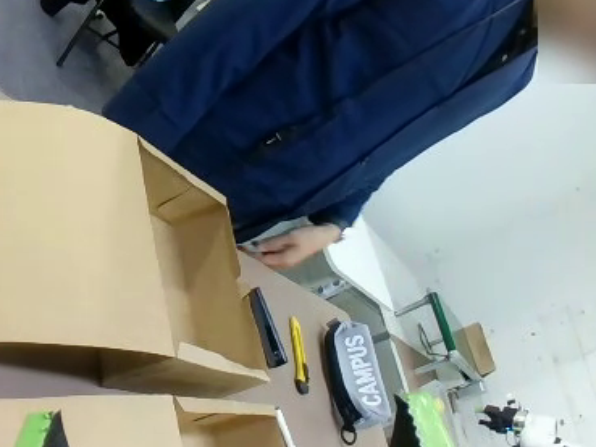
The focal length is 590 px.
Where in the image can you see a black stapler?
[268,328]

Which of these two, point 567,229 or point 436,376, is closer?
point 436,376

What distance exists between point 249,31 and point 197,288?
32.0cm

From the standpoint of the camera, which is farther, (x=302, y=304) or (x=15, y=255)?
(x=302, y=304)

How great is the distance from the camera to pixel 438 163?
3310 mm

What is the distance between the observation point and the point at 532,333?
10.907ft

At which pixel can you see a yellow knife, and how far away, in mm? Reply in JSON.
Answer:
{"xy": [299, 352], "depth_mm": 942}

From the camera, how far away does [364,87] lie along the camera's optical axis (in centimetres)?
78.6

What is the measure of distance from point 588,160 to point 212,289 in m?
3.324

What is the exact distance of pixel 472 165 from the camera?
131.27 inches

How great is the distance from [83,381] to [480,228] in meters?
3.527

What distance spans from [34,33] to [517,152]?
8.657ft

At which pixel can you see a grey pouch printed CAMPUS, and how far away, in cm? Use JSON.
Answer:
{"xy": [360, 375], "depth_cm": 106.7}

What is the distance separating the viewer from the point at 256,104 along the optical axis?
0.803 metres

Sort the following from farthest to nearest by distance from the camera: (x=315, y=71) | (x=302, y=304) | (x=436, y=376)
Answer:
1. (x=436, y=376)
2. (x=302, y=304)
3. (x=315, y=71)

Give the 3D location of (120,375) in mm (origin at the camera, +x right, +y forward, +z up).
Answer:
(-158, 497, -136)

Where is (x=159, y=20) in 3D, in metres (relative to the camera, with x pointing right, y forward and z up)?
(-0.525, 2.157, 0.803)

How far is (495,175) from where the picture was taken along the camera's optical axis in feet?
11.112

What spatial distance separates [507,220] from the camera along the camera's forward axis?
12.049ft

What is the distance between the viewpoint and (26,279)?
1.271 ft
